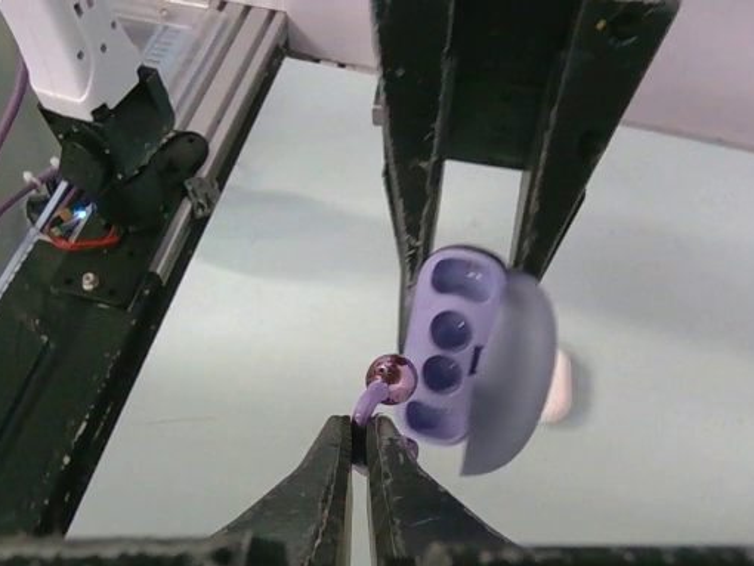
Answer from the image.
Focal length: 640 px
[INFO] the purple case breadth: 23 millimeters
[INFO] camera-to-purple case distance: 186 millimeters
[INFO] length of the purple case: 62 millimeters
